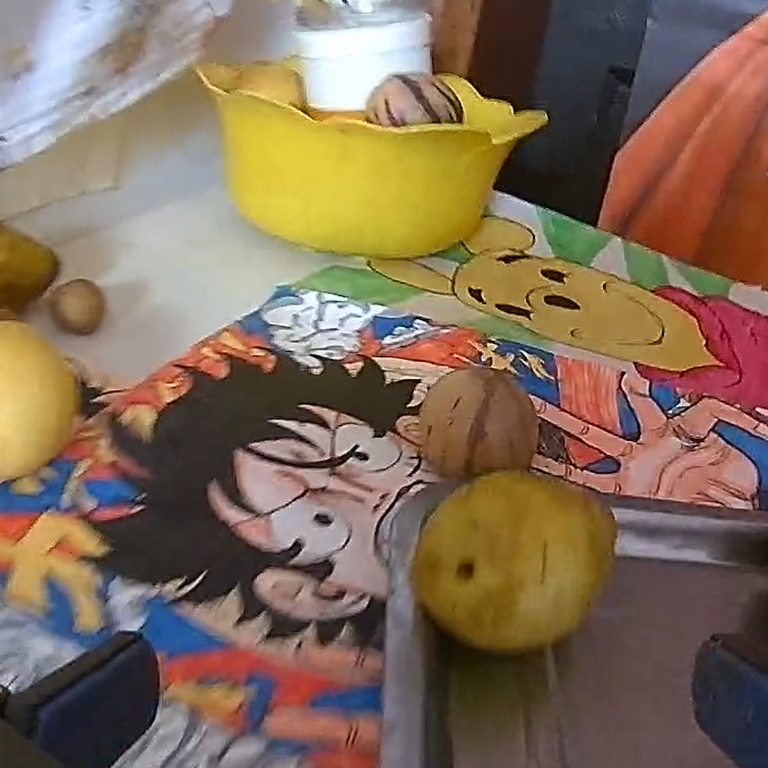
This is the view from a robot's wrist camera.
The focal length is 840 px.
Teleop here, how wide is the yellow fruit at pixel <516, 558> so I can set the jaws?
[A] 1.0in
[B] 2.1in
B
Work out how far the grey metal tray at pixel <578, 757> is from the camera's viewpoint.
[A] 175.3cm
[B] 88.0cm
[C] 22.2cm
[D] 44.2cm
C
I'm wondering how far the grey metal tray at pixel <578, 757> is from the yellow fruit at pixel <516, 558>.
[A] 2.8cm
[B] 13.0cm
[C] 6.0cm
C
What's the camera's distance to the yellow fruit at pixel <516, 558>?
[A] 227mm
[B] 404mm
A
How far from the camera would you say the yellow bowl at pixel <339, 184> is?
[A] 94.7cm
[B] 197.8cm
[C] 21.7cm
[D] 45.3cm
D
